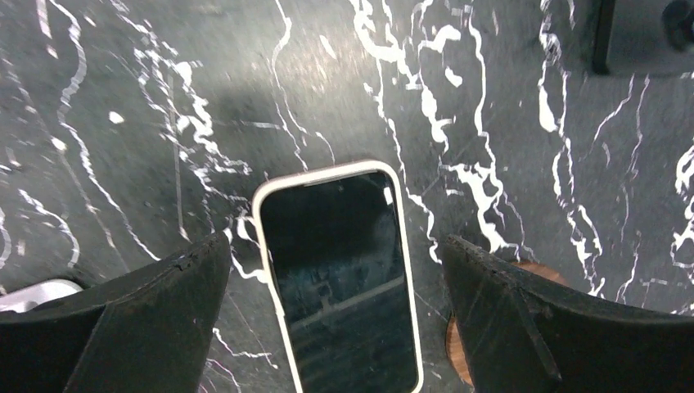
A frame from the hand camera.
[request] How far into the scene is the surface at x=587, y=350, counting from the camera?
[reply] 2.5 in
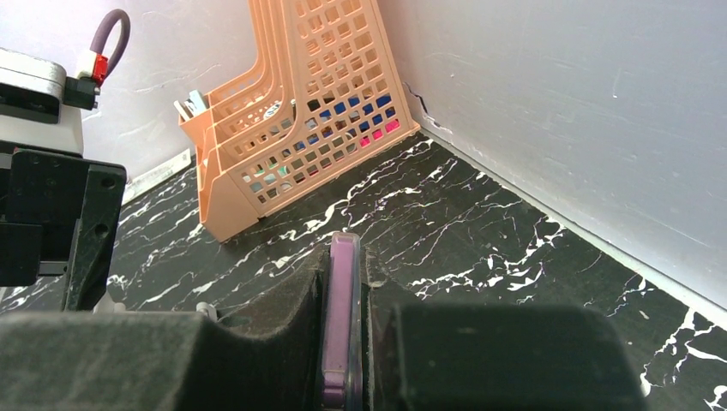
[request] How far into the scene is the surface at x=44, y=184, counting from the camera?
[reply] 9.4 in
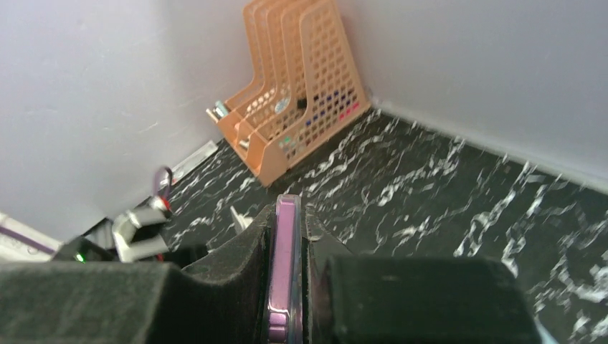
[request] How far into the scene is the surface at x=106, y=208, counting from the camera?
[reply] 35.2 in
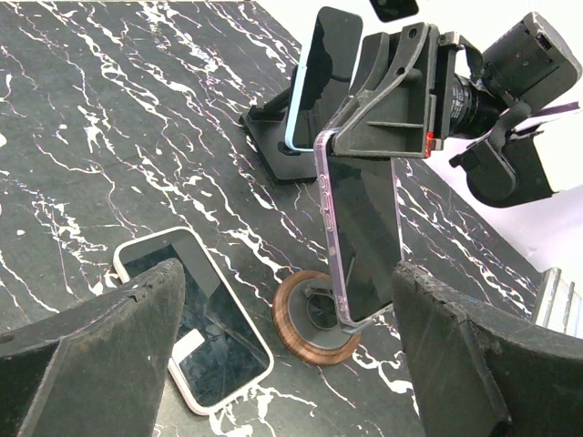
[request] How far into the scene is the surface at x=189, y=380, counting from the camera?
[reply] 11.2 in
